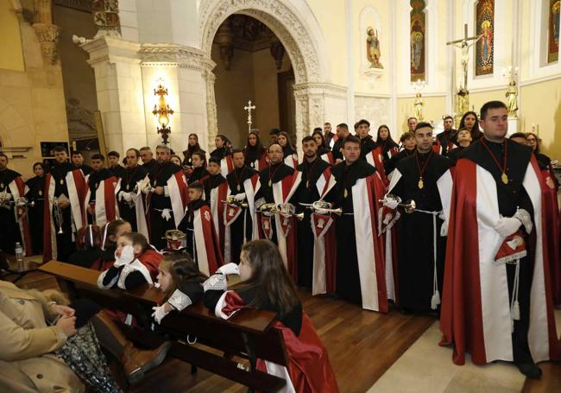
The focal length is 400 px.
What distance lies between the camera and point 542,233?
9.80ft

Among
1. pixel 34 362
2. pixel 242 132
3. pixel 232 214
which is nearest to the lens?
pixel 34 362

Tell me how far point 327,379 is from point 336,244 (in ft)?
7.61

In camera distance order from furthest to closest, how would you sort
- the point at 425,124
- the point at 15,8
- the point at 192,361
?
1. the point at 15,8
2. the point at 425,124
3. the point at 192,361

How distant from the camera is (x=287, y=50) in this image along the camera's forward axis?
13469mm

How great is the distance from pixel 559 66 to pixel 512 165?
41.3ft

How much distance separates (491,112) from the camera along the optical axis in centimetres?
302

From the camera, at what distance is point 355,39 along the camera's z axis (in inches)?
598

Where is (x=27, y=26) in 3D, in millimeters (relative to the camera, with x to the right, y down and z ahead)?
(-6661, -4471, 10422)

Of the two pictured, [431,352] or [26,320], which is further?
[431,352]

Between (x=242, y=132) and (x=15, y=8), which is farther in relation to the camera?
(x=242, y=132)

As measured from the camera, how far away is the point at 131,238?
10.9 ft

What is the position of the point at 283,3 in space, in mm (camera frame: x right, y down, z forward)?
(93, -5929, 12156)

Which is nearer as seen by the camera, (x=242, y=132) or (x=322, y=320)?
(x=322, y=320)

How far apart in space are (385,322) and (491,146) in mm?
1986

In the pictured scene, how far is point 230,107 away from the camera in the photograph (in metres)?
17.3

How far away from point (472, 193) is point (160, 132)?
715 centimetres

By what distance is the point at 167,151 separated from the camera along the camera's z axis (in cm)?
636

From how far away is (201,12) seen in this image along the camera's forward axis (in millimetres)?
9445

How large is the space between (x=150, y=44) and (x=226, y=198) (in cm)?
458

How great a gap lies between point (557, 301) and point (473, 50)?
48.2 ft

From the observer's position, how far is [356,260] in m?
4.46

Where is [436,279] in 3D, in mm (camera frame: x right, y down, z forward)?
(1545, 821, 3930)
